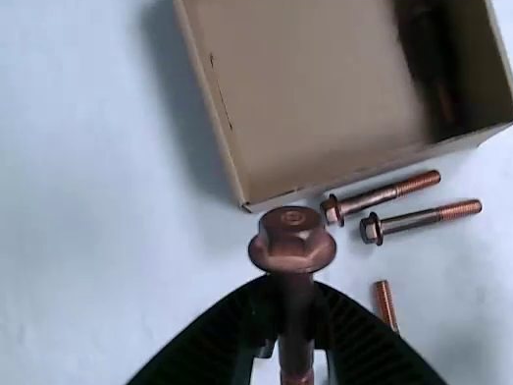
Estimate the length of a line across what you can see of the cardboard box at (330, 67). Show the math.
Actual span ~ 14.9 cm
Opposite edges: (207, 105), (494, 18)
Apparent span = sqrt((494 - 207)**2 + (105 - 18)**2) = 300 px
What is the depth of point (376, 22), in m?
0.257
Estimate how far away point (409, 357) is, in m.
0.098
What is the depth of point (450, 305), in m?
0.265
